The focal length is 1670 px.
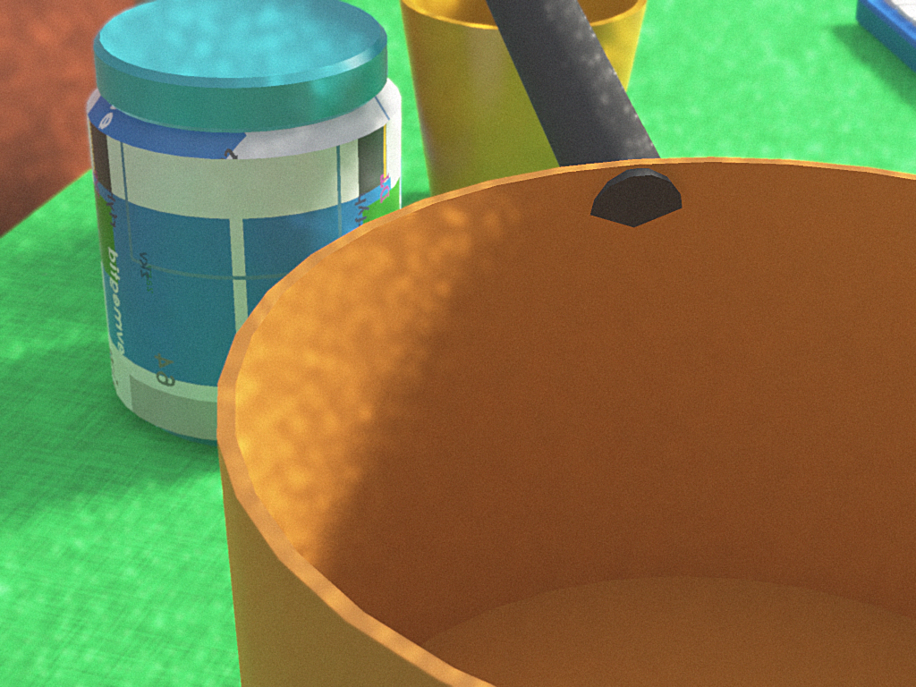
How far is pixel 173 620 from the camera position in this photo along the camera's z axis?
1.339ft

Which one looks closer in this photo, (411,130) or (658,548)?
(658,548)

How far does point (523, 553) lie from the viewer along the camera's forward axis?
404 mm

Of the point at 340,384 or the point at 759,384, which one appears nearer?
the point at 340,384

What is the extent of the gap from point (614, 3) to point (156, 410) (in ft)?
0.783

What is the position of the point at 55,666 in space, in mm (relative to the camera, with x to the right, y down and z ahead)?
(-95, 76, 392)

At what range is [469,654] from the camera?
39.2 centimetres

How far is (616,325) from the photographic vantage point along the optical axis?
38.5 cm

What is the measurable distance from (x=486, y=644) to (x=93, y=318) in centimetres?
21.2

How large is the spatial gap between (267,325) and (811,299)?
0.139m

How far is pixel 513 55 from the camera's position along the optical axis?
426 mm

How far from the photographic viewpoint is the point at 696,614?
40.7 centimetres

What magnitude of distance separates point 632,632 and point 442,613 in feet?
0.151

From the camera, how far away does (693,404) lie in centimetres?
39.7

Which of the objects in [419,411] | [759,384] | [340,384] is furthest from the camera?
[759,384]

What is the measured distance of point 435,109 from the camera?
1.893ft

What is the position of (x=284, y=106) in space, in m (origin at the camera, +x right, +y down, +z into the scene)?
(-0.045, -0.061, 0.428)

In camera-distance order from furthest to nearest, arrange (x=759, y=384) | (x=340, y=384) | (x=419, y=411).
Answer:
(x=759, y=384) → (x=419, y=411) → (x=340, y=384)

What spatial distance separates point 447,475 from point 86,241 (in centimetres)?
26.1

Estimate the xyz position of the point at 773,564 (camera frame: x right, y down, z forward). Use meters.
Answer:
(0.079, 0.055, 0.415)

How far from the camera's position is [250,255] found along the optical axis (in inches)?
17.38

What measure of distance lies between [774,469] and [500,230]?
0.316ft

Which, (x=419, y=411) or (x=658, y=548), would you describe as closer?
(x=419, y=411)
